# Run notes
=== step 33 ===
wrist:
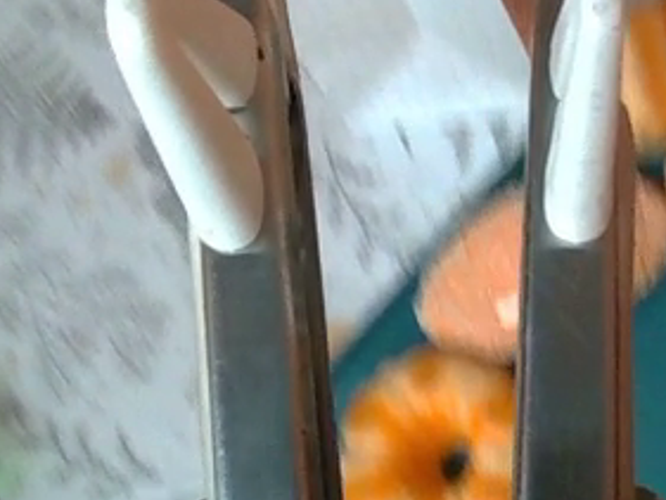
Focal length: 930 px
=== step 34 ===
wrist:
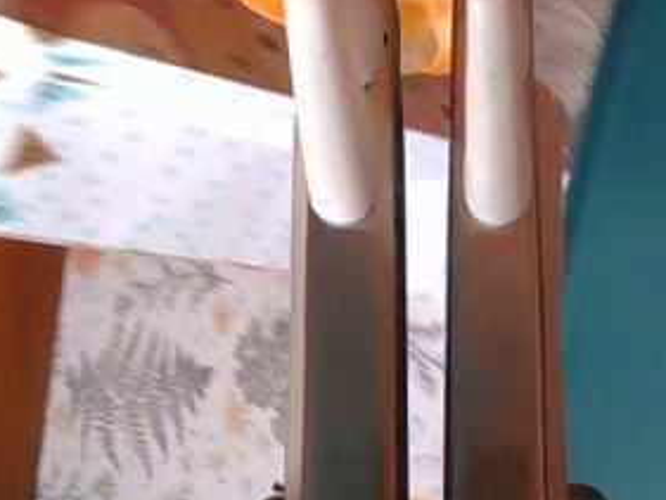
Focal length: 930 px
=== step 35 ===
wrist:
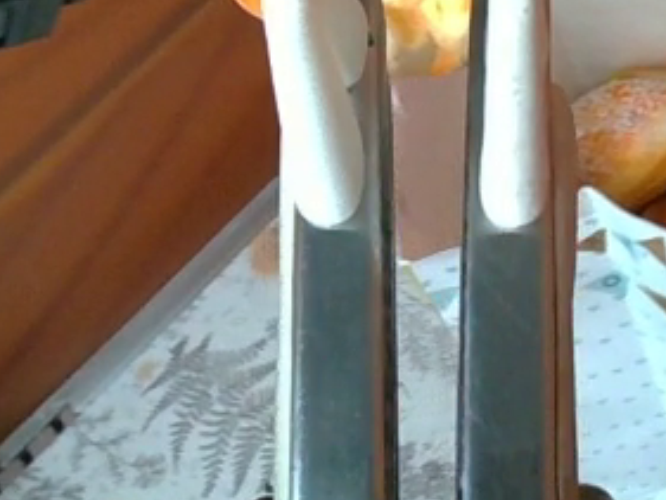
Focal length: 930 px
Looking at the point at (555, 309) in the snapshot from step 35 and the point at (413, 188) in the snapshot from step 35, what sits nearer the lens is the point at (555, 309) in the snapshot from step 35.
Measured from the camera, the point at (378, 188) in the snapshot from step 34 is 8 cm away.
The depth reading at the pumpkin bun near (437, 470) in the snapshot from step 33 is 37 cm.
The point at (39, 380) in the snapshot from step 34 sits 75 cm from the camera.
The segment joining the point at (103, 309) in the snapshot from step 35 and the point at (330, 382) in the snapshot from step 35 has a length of 65 cm.
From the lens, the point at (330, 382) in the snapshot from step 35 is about 8 cm away.
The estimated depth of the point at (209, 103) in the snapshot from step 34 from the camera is 28 cm.
